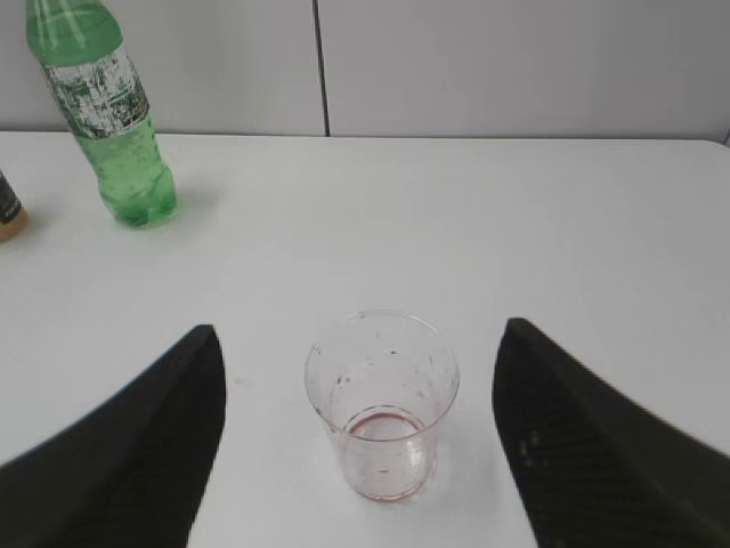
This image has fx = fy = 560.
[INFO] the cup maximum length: 10.2cm
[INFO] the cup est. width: 6.7cm
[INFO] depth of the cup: 35.3cm
